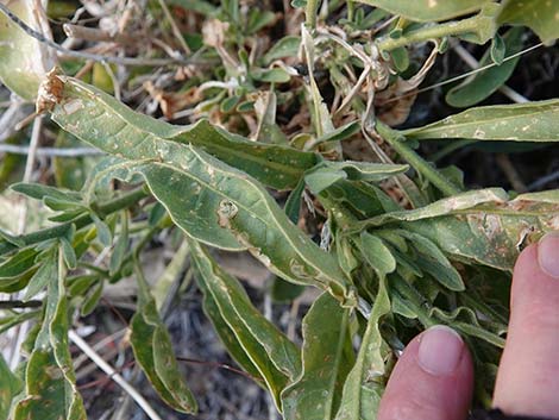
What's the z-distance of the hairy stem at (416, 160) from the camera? The estimated depth of the hairy stem at (416, 160) from the camera is 307 millimeters.
